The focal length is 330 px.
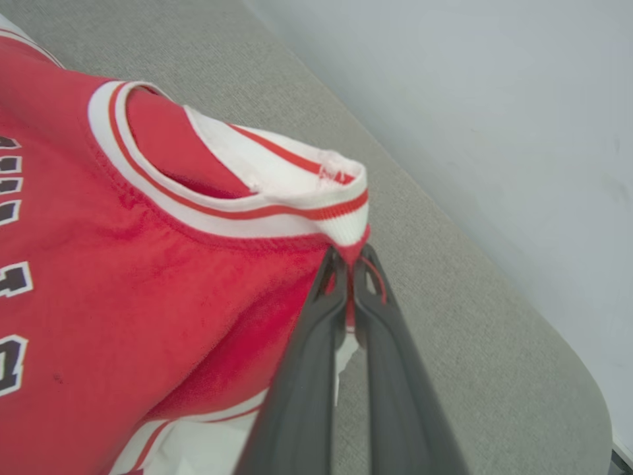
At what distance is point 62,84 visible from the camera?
157mm

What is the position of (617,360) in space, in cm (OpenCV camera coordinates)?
(51.9, 21.4, 49.3)

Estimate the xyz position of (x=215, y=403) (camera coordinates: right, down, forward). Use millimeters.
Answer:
(-41, 67, 133)

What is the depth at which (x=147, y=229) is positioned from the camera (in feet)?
0.522

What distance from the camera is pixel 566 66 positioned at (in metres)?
0.301

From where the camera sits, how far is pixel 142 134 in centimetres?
14.3

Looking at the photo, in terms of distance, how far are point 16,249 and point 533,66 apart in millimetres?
449

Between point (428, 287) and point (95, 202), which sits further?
point (428, 287)

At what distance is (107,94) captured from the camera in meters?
0.148

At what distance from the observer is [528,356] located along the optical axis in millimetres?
313

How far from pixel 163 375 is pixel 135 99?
0.118 m

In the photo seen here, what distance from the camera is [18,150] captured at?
17.6 cm

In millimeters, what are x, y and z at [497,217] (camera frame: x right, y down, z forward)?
(285, -32, 480)

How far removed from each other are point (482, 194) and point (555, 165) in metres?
0.113

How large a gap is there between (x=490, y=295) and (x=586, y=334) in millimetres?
349

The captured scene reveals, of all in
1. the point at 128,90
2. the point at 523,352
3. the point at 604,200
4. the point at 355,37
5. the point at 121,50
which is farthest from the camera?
the point at 355,37

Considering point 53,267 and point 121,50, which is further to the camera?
point 121,50

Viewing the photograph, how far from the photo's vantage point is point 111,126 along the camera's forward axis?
144 millimetres

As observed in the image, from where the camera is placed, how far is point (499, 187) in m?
0.445

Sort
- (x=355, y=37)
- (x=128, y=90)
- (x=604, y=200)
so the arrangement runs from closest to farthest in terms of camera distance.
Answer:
(x=128, y=90), (x=604, y=200), (x=355, y=37)

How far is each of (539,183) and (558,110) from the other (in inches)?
3.97

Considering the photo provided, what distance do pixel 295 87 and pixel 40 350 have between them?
0.295m

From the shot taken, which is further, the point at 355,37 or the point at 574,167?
the point at 355,37
